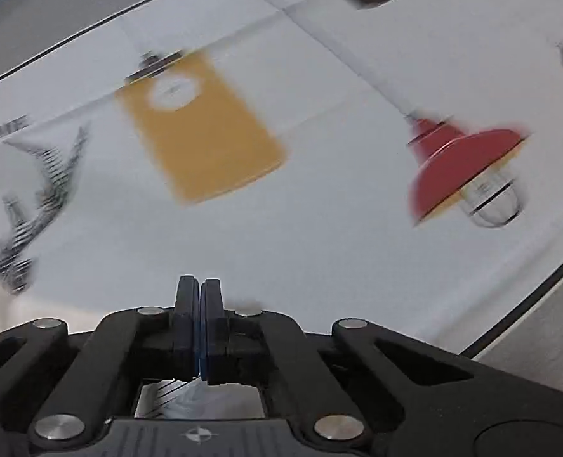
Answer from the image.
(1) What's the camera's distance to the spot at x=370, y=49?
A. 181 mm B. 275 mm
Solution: B
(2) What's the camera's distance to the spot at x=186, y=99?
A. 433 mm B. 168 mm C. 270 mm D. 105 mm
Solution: C
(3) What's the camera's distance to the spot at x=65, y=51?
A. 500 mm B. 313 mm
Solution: B
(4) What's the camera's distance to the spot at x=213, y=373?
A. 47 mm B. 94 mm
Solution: B
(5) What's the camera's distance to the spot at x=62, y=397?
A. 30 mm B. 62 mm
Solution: B
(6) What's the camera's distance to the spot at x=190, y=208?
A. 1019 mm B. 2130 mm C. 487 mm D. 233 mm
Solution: D
